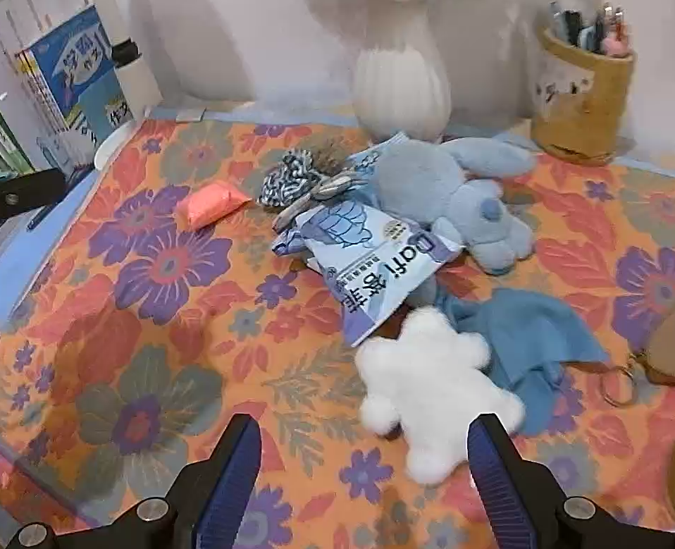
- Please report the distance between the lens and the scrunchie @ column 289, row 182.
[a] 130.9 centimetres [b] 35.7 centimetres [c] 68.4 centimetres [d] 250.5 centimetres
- b
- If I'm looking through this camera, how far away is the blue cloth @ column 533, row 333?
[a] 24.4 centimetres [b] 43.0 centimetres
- a
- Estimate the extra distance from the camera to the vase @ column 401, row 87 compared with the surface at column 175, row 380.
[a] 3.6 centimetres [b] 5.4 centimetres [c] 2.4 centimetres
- b
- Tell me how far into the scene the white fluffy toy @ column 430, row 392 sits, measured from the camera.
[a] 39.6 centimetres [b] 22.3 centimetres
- b
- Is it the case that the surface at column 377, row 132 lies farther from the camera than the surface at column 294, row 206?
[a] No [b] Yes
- b
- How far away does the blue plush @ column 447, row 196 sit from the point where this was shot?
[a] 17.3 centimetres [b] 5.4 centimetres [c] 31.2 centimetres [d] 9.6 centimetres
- c
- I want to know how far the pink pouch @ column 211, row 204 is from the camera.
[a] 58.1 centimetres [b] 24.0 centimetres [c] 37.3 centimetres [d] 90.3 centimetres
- c
